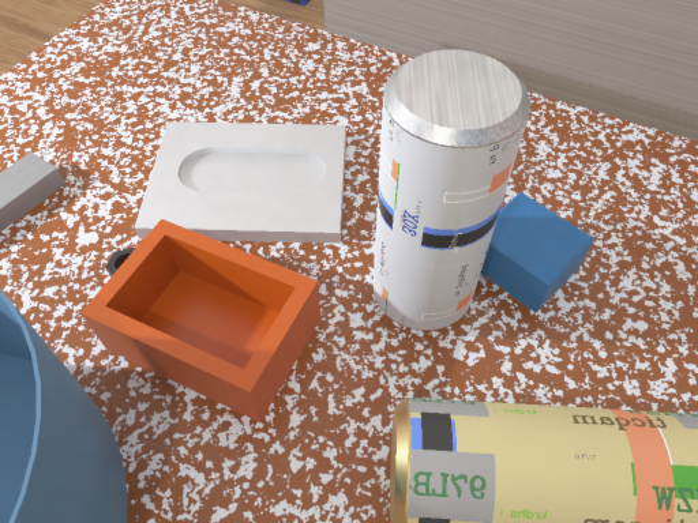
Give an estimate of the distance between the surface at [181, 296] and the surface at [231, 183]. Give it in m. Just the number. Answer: 0.081
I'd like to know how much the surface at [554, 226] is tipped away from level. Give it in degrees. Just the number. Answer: 0
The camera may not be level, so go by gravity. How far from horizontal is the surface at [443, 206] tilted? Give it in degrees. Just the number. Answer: 90
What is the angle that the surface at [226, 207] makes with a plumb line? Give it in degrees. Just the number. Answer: 90
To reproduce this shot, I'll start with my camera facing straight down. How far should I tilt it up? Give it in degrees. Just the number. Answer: 36
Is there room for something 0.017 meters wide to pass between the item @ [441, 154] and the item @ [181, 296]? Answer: yes
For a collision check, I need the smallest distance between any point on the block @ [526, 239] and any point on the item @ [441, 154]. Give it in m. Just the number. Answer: 0.005
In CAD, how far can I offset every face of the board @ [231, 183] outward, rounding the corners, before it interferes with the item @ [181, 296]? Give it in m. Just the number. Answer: 0.014
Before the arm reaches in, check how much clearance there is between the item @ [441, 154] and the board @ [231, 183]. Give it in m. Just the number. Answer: 0.029
